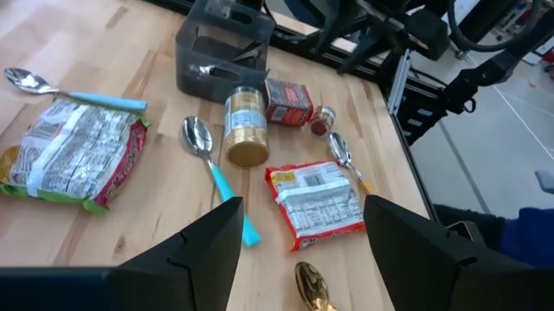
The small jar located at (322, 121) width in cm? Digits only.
3.9
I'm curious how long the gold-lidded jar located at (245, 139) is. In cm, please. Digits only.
11.8
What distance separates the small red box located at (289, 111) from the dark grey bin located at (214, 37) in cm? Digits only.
23.6
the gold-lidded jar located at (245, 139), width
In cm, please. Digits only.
5.4
